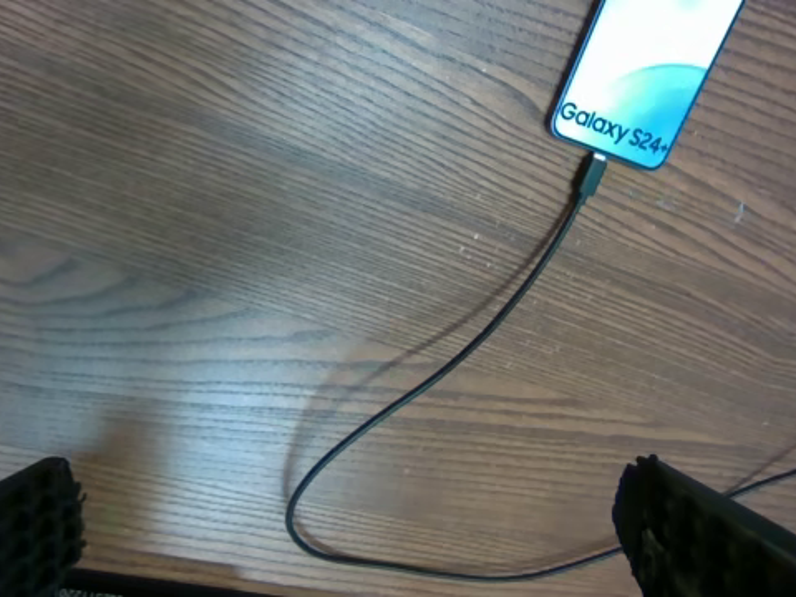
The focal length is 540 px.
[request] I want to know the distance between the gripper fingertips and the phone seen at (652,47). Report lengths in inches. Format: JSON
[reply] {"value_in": 11.4}
